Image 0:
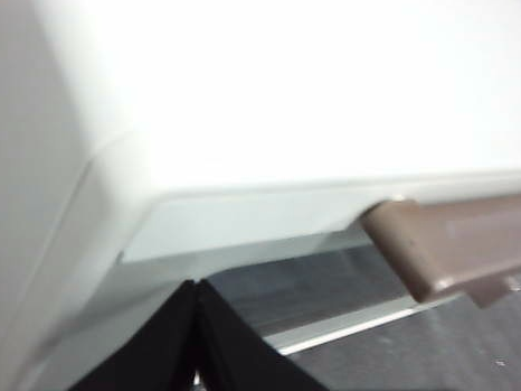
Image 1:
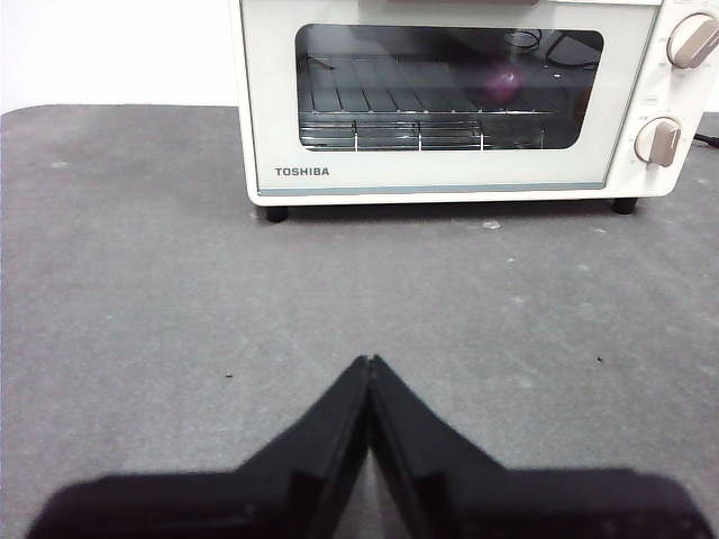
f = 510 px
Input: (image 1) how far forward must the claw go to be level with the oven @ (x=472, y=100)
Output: 30.2 cm in the pointing direction.
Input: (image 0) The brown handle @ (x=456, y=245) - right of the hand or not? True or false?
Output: True
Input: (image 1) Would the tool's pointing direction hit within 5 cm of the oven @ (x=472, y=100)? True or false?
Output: False
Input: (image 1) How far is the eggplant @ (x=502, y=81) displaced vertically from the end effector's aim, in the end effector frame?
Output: Looks like 6.9 cm up.
